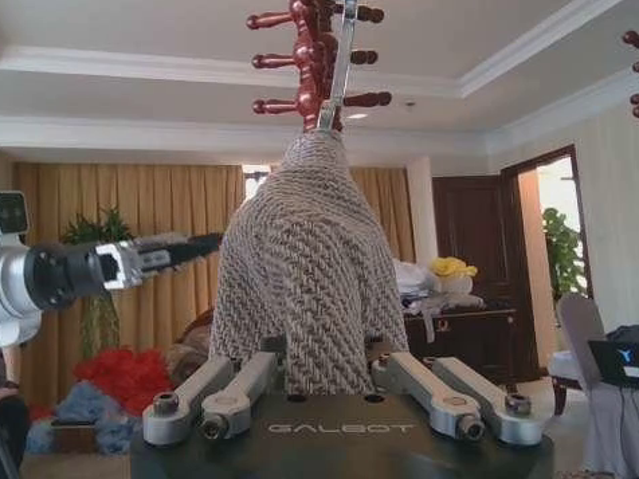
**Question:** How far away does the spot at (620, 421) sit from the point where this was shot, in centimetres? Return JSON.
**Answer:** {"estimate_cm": 259.5}

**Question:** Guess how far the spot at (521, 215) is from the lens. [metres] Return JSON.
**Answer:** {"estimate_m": 5.392}

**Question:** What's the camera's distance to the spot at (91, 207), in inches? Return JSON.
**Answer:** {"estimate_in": 189.6}

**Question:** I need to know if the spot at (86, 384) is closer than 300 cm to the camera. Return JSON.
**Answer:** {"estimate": false}

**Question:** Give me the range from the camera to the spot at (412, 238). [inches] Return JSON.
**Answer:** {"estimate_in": 219.2}

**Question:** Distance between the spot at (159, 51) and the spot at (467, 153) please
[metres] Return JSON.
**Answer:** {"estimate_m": 3.340}

